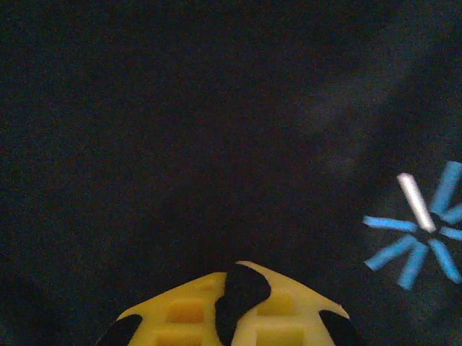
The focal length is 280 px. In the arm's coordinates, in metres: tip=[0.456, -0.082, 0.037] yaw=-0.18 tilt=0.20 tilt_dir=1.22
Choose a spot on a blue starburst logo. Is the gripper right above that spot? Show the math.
Blue starburst logo: at (450, 216)
Spot straight below the gripper: (229, 250)
Gap right in the picture: about 0.084 m
Gap up in the picture: about 0.013 m
Picture right, in the arm's axes = (cos(yaw), sin(yaw)) = (cos(-0.18), sin(-0.18)) = (0.984, -0.179)
Picture up, in the arm's axes = (-sin(yaw), cos(yaw)) = (0.179, 0.984)
Move = gap right * picture right + gap up * picture up = 0.084 * (0.984, -0.179) + 0.013 * (0.179, 0.984) = (0.085, -0.002) m
New position = tip + move = (0.456, -0.082) + (0.085, -0.002) = (0.541, -0.084) m
Length of the move = sqrt(0.085^2 + (-0.002)^2) = 0.085 m
Lined up (within 0.02 m)? 0.085 >= 0.02, so no
